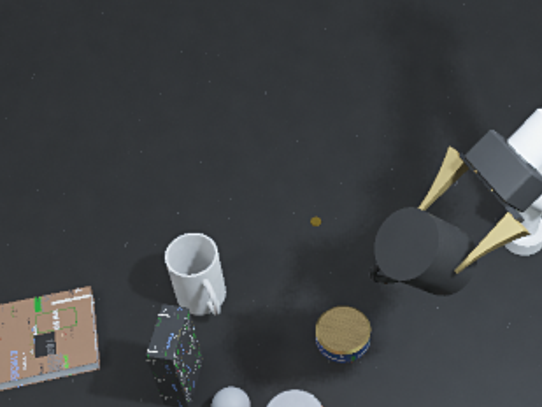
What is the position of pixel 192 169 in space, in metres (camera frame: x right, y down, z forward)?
(-0.139, -0.061, 1.712)

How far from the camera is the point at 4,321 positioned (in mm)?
1526

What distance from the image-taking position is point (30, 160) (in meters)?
1.75

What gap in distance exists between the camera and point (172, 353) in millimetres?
1314

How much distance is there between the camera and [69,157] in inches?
68.89

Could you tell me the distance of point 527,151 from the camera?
3.483ft

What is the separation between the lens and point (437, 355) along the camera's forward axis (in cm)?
145.7

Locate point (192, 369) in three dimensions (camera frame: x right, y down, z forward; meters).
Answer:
(-0.116, 0.245, 1.421)

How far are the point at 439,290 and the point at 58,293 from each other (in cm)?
68.3

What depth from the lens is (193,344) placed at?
55.58 inches

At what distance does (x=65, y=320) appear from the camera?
4.983 feet

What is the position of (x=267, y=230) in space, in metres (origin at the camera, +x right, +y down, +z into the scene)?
(-0.005, 0.046, 1.620)

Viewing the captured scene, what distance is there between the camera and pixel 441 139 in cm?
171.1
